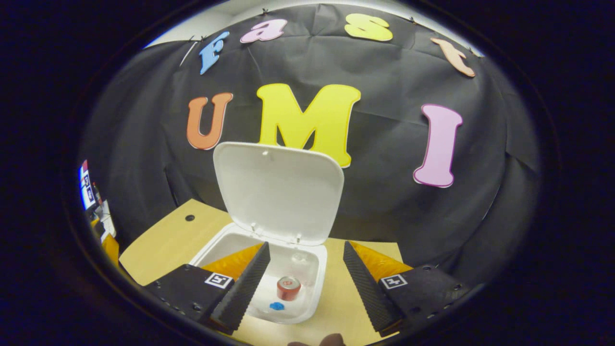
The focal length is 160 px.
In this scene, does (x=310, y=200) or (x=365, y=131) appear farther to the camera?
(x=365, y=131)

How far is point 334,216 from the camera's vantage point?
0.694 feet

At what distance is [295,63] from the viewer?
1.287ft

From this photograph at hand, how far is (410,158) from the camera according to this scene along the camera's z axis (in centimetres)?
38.9

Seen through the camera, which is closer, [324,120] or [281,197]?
[281,197]

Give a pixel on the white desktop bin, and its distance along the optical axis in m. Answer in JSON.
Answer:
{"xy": [217, 239], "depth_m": 0.225}

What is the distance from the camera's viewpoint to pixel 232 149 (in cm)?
18.7

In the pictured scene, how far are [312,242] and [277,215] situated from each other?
0.288 ft

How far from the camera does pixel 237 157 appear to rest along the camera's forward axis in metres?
0.193

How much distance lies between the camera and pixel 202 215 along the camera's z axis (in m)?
0.613

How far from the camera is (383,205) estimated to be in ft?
1.555

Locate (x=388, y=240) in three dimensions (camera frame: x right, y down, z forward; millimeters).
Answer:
(357, 313, 557)

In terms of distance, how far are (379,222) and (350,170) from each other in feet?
0.863

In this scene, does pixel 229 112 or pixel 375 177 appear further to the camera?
pixel 229 112

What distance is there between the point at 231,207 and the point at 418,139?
525 mm

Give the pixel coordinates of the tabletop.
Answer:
(163, 240)

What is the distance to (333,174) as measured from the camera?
178 mm

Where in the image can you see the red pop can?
[289, 287]

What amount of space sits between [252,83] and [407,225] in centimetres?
87.3

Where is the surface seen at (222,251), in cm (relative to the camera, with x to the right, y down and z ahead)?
(-16.8, 16.3, 22.9)

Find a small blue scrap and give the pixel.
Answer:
(276, 305)
